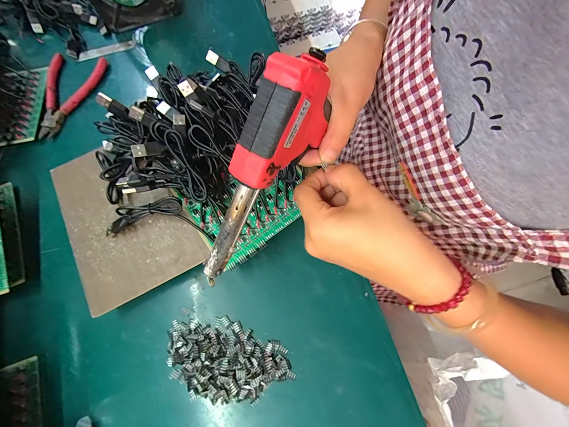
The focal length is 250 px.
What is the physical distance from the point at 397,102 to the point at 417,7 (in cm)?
6.6

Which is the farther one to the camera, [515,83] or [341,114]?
[341,114]

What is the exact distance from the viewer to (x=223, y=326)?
286mm

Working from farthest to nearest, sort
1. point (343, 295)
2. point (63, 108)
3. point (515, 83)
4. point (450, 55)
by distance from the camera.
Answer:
point (63, 108) > point (343, 295) > point (450, 55) > point (515, 83)

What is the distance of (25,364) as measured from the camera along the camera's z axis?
282mm

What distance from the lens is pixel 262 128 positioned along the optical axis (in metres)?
0.153

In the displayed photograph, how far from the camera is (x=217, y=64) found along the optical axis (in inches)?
12.23

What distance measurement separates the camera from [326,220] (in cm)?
18.5

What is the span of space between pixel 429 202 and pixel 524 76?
0.104m

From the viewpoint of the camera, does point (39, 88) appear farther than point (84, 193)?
Yes

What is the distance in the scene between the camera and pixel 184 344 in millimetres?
275

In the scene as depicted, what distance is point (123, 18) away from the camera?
0.408m

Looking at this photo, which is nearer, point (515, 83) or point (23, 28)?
point (515, 83)

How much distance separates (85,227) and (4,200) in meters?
0.146

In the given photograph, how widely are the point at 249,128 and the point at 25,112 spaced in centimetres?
43.4

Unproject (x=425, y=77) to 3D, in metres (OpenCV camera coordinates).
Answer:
(0.104, -0.100, 0.182)

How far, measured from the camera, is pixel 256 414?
10.35 inches

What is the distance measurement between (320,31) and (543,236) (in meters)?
1.025

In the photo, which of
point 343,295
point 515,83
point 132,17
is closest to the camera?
point 515,83

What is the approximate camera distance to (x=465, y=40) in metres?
0.167

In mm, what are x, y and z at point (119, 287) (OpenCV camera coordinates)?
(-183, 83, 274)

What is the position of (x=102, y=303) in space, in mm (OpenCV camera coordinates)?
(-199, 98, 270)

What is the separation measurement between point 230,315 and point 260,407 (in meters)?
0.100
